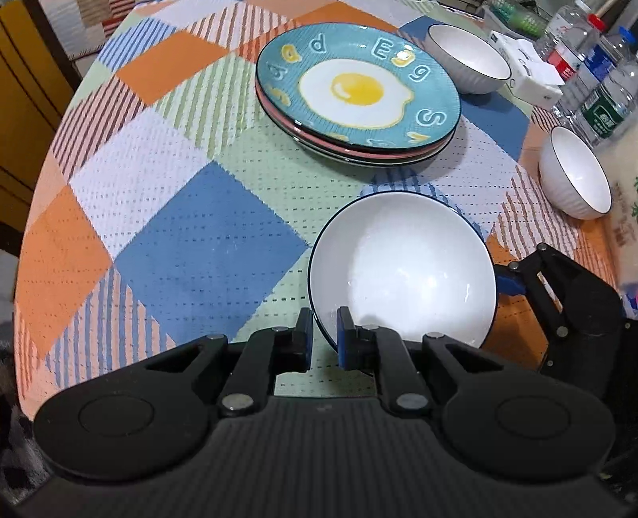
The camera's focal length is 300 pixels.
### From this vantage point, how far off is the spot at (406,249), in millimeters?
Roughly 187 millimeters.

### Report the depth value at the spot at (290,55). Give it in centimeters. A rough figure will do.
Roughly 26 centimeters.

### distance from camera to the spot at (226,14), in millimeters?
Roughly 340 millimeters.

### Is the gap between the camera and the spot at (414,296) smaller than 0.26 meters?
Yes.

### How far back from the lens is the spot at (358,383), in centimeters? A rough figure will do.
Roughly 20 centimeters.

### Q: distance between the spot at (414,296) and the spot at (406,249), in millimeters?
Roughly 31 millimeters.

